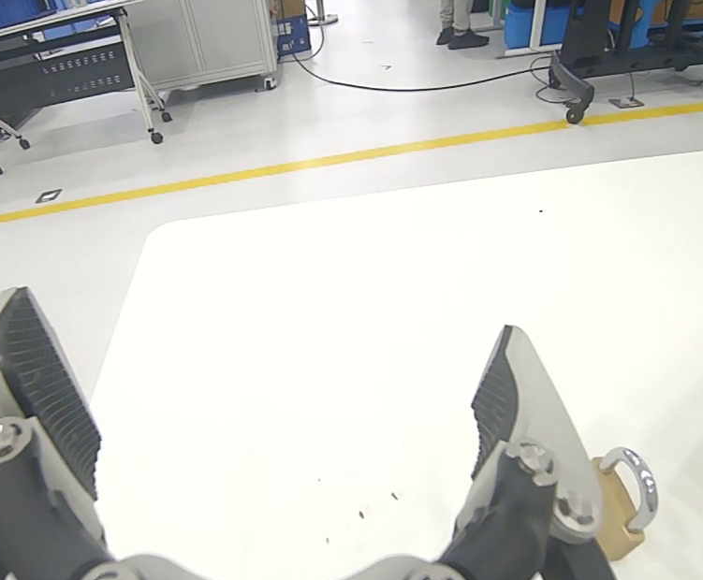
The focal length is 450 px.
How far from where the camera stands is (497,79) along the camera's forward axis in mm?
2675

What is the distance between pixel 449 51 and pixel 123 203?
2324 mm

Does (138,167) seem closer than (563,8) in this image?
Yes

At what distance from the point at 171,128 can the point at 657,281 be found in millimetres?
2772

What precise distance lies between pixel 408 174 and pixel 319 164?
0.426m

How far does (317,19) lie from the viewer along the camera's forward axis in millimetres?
4086

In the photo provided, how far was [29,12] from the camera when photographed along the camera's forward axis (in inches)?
79.78

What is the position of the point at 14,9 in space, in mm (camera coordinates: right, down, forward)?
(-1663, -1414, 1991)

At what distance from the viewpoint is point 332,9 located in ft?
14.232

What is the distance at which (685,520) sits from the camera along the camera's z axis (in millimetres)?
260

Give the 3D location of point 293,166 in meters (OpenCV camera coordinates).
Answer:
(-0.274, -0.581, 2.128)

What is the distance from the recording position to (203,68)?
2.817 meters

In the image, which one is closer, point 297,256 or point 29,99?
point 297,256

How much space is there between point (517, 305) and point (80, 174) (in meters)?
2.590

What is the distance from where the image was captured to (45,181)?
2266 millimetres

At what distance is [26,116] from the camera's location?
312.9 cm

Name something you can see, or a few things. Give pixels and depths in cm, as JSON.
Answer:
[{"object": "brass padlock", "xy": [622, 509], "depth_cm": 24.2}]

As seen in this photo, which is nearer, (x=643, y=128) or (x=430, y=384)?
(x=430, y=384)
